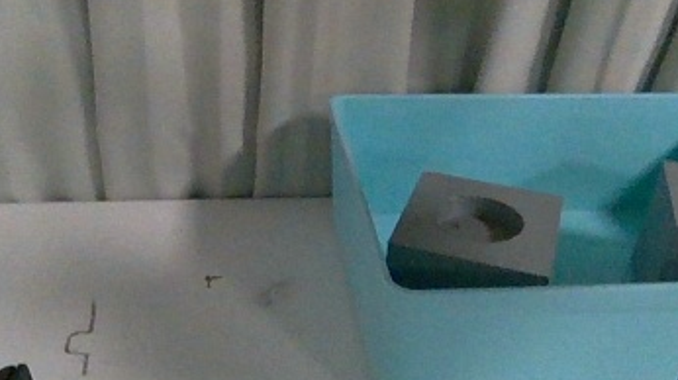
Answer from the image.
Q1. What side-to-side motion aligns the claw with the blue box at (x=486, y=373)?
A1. 105 mm right

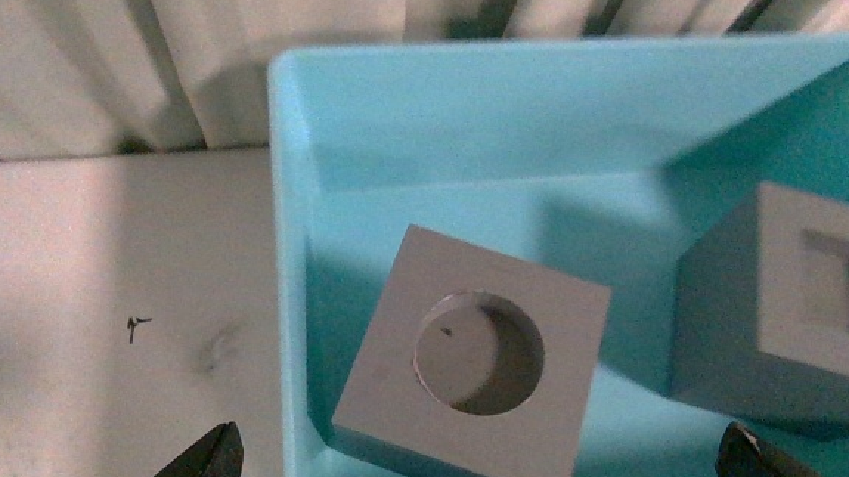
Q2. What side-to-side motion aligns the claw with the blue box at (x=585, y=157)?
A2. 96 mm right

